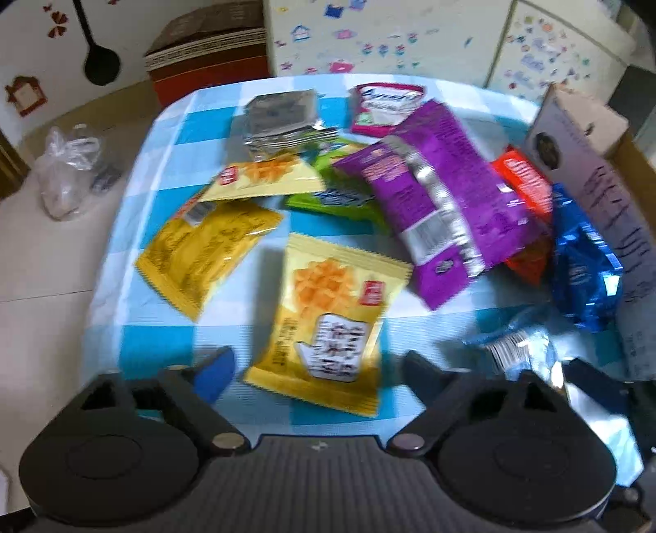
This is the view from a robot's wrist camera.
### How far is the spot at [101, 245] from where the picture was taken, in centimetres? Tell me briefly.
The camera sees the spot at [101, 245] at a depth of 52.1 centimeters.

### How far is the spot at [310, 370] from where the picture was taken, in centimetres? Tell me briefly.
The camera sees the spot at [310, 370] at a depth of 14.4 centimeters.

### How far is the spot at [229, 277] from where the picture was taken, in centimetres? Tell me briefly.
The camera sees the spot at [229, 277] at a depth of 17.9 centimeters.

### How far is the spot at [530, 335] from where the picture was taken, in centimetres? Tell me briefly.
The camera sees the spot at [530, 335] at a depth of 13.6 centimeters.

